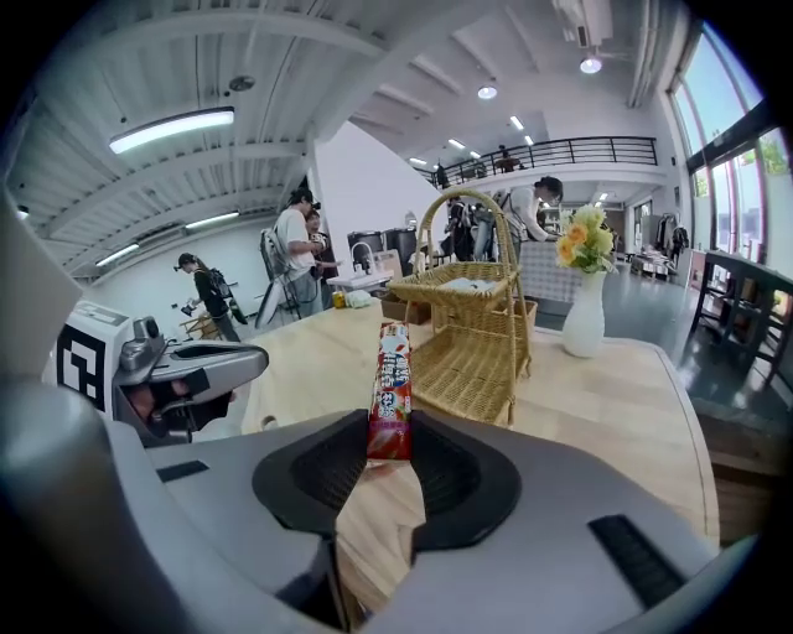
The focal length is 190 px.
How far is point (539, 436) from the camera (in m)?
0.210
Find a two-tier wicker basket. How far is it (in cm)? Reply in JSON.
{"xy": [466, 370], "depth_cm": 36.0}
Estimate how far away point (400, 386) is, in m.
0.122
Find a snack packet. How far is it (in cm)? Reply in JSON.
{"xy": [389, 415], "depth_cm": 11.0}
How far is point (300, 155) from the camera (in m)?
1.984
